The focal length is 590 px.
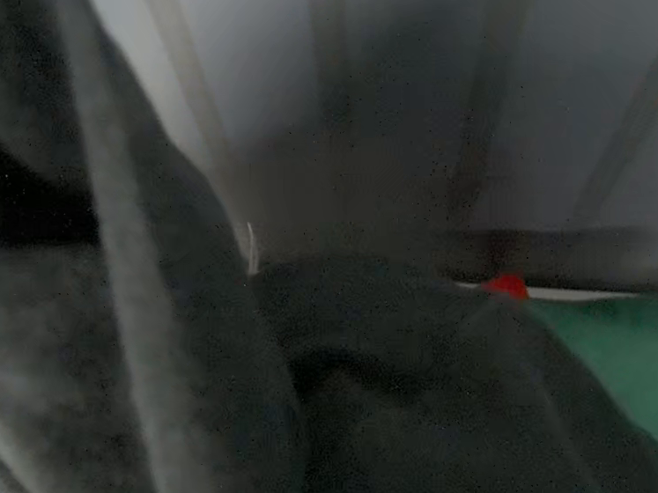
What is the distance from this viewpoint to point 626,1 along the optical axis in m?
0.19

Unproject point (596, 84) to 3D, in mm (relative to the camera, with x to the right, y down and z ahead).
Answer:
(92, -51, 220)

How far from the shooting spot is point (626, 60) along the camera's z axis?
0.21 meters

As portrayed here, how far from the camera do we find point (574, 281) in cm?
34.9

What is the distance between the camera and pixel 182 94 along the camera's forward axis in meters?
0.25

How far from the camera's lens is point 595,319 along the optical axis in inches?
9.13

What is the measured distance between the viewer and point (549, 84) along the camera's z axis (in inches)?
8.80

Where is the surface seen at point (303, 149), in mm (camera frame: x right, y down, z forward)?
(-13, -39, 271)

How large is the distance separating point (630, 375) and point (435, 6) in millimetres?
139

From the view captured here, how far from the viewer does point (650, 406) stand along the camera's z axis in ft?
0.71

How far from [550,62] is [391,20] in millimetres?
56

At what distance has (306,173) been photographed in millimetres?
287

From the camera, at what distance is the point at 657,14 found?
19.5 cm

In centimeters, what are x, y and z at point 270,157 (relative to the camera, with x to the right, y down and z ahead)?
(-2.8, -3.7, 27.9)
